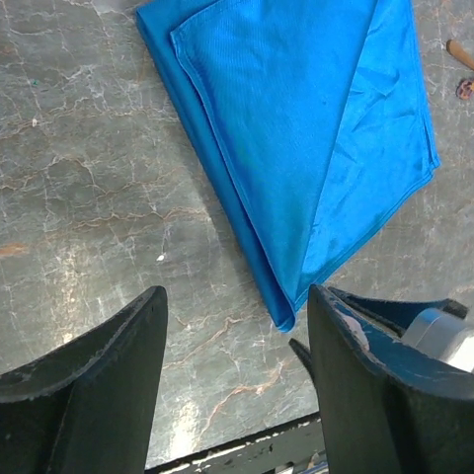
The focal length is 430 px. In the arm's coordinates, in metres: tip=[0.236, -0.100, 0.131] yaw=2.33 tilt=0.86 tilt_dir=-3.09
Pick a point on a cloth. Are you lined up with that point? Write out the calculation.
Cloth: at (290, 73)
Spot straight below the gripper: (107, 225)
Error right in the image ~ 0.133 m
Error up in the image ~ 0.088 m
Image right, in the arm's axes = (cos(yaw), sin(yaw)) = (cos(2.33), sin(2.33)) = (-0.688, 0.725)
Image up, in the arm's axes = (-sin(yaw), cos(yaw)) = (-0.725, -0.688)
Move = error right * image right + error up * image up = 0.133 * (-0.688, 0.725) + 0.088 * (-0.725, -0.688) = (-0.155, 0.036) m
New position = tip + move = (0.236, -0.100) + (-0.155, 0.036) = (0.081, -0.064) m
Length of the move = sqrt((-0.155)**2 + 0.036**2) = 0.159 m
Lined up (within 0.02 m)? 0.159 >= 0.02, so no
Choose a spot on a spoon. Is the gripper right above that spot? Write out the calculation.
Spoon: at (470, 84)
Spot straight below the gripper: (107, 225)
Error right in the image ~ 0.393 m
Error up in the image ~ 0.093 m
Image right, in the arm's axes = (cos(yaw), sin(yaw)) = (cos(2.33), sin(2.33)) = (-0.688, 0.725)
Image up, in the arm's axes = (-sin(yaw), cos(yaw)) = (-0.725, -0.688)
Move = error right * image right + error up * image up = 0.393 * (-0.688, 0.725) + 0.093 * (-0.725, -0.688) = (-0.338, 0.221) m
New position = tip + move = (0.236, -0.100) + (-0.338, 0.221) = (-0.102, 0.121) m
Length of the move = sqrt((-0.338)**2 + 0.221**2) = 0.404 m
Lined up (within 0.02 m)? 0.404 >= 0.02, so no
